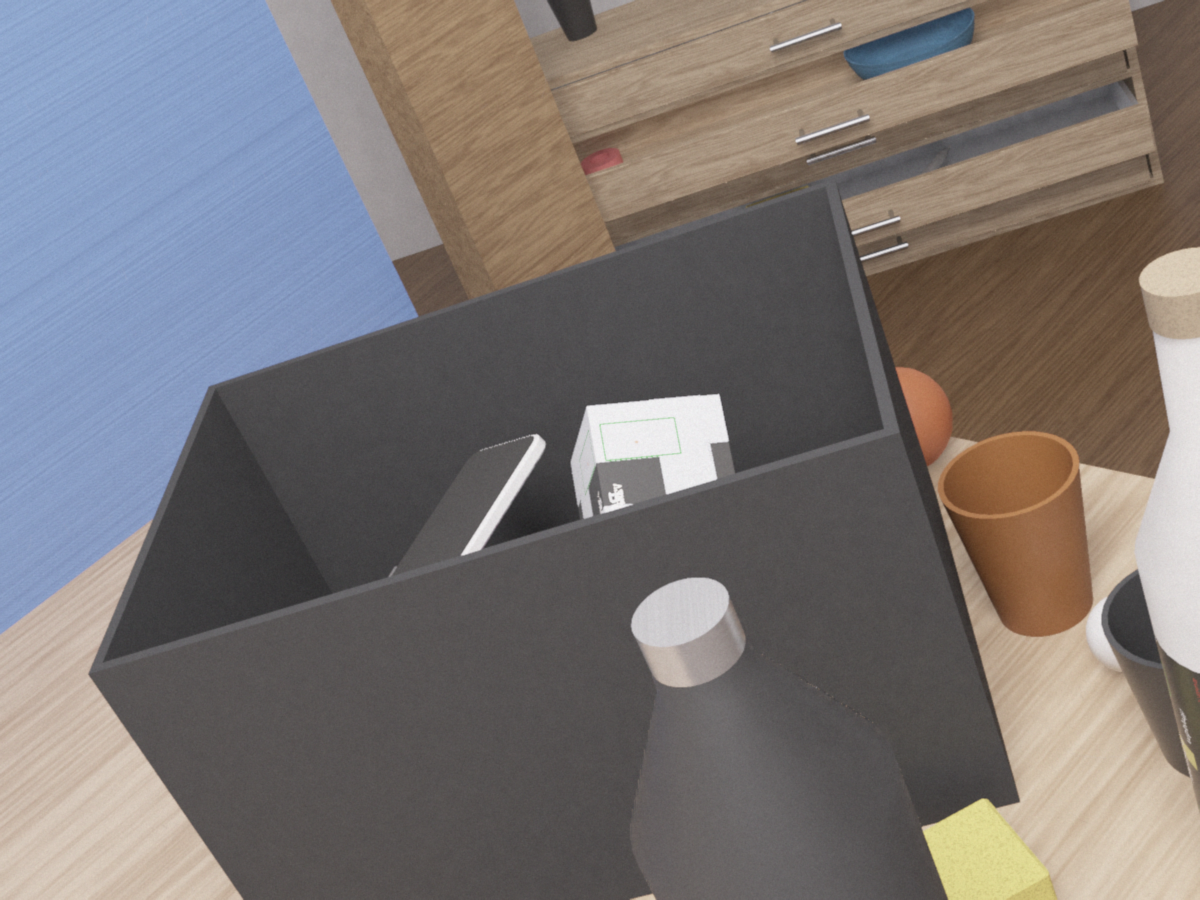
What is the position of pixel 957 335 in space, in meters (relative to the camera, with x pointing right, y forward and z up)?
(0.514, 2.425, 0.165)

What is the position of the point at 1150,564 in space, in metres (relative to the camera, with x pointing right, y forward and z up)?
(0.201, 0.615, -0.042)

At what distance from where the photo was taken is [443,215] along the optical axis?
2.263 metres

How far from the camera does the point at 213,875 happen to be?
3.194 feet

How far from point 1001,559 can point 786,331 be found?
186mm

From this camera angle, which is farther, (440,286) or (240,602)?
(440,286)

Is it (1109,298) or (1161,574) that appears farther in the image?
(1109,298)

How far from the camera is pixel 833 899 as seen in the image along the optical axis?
49.7 centimetres

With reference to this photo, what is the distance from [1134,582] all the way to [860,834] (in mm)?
332

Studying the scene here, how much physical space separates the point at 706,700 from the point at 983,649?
0.443 metres

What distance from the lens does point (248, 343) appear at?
55.31 inches

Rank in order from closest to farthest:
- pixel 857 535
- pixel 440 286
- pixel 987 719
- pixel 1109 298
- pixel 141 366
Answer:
pixel 857 535
pixel 987 719
pixel 141 366
pixel 1109 298
pixel 440 286

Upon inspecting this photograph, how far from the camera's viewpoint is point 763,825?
0.492 metres

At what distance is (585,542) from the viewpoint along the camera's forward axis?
724 millimetres

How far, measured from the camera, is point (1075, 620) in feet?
2.899

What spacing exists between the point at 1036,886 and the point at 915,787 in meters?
0.087

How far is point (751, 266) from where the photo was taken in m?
0.933

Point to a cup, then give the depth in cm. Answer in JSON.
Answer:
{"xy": [1027, 543], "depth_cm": 84.4}
